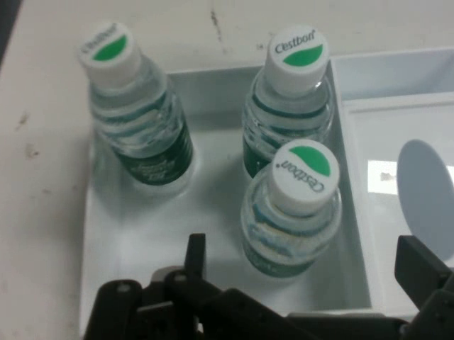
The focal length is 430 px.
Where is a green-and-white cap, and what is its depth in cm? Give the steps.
Location: (109, 56)
Endpoints: (85, 68), (135, 42)
Span in pixels = sqrt((135 - 85)^2 + (68 - 42)^2) = 56 px
Physical span ≈ 3.0 cm
Distance from the camera = focal length * physical span / span in pixels = 430 * 3.0 / 56 = 23.0 cm
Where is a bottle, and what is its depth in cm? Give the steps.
Location: (289, 105)
Endpoints: (245, 102), (333, 99)
Span in pixels = sqrt((333 - 245)^2 + (102 - 99)^2) = 88 px
Physical span ≈ 5.6 cm
Distance from the camera = focal length * physical span / span in pixels = 430 * 5.6 / 88 = 27.4 cm
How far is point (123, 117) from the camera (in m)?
0.267
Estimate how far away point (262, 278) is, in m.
0.368
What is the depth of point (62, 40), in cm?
47.1
